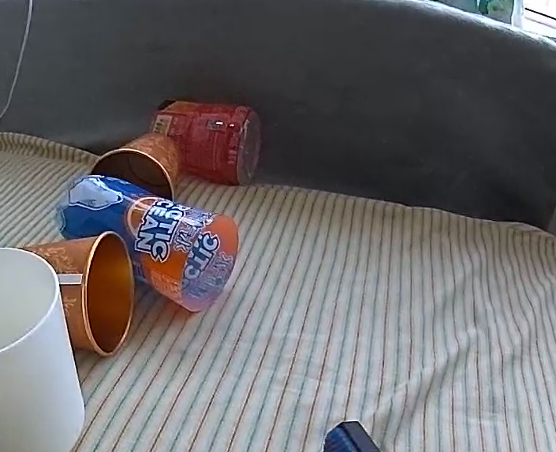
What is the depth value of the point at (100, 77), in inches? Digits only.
20
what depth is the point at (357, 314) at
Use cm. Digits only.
33
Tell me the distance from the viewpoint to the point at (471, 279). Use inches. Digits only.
15
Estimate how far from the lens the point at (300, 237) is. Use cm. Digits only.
40
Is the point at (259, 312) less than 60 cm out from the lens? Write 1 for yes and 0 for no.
1
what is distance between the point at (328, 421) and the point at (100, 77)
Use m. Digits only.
0.43
